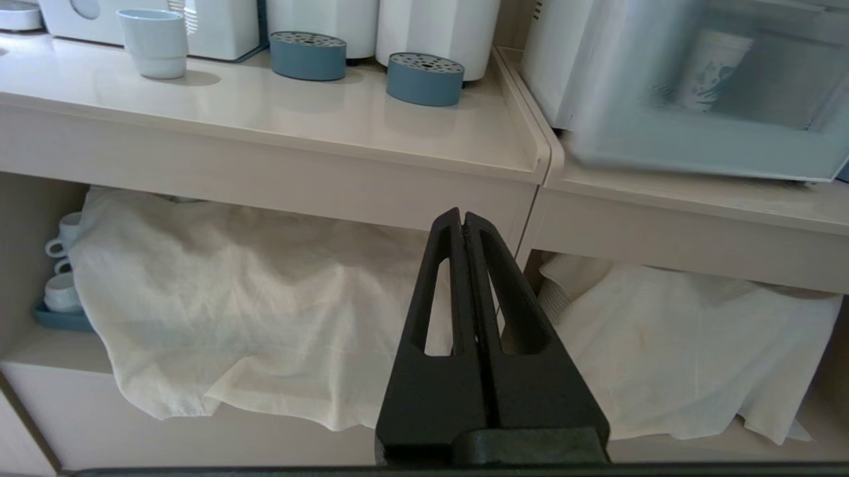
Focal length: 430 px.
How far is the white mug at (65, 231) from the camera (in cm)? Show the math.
True span: about 10.1 cm
Edges: (52, 257), (77, 212)
Span in the image = sqrt((77 - 52)^2 + (257 - 212)^2) = 51 px
Distance = focal length * true span / span in the image = 430 * 10.1 / 51 = 85.2 cm
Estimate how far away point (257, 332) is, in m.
0.782
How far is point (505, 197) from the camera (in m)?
0.524
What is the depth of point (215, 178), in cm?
52.3
